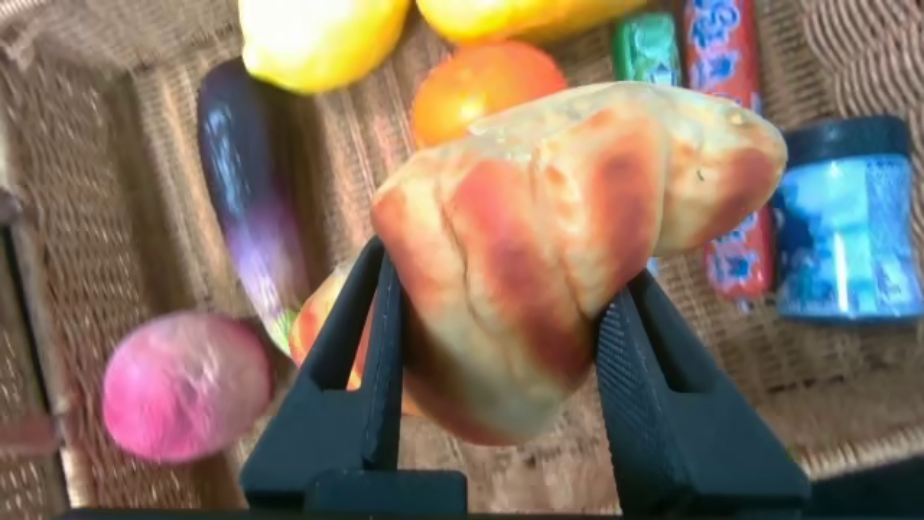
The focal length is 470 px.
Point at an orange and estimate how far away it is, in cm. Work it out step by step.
Position in the image: (484, 87)
Edge pixels: (412, 115), (545, 52)
Apparent span = sqrt((545 - 412)^2 + (115 - 52)^2) = 147 px
Actual span: about 6.2 cm
Distance = focal length * actual span / apparent span = 470 * 6.2 / 147 = 19.8 cm
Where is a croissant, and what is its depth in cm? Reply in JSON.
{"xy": [569, 247], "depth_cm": 8.7}
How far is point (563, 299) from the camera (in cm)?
9.3
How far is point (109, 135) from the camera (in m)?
0.282
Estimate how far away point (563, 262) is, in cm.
8.9
